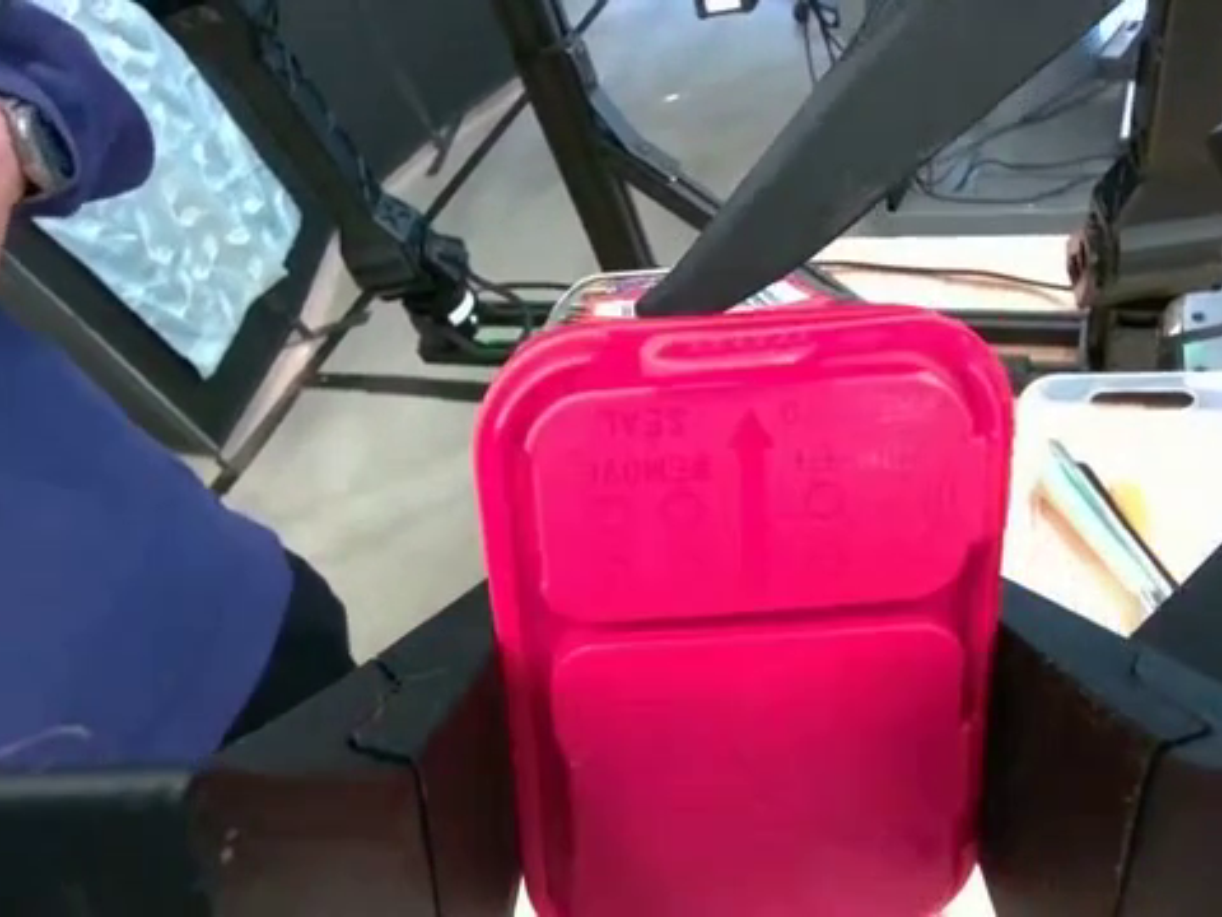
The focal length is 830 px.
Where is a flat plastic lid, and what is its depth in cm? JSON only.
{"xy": [737, 599], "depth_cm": 6.8}
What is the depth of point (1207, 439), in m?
0.542
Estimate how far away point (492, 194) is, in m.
2.878
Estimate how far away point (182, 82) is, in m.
2.352
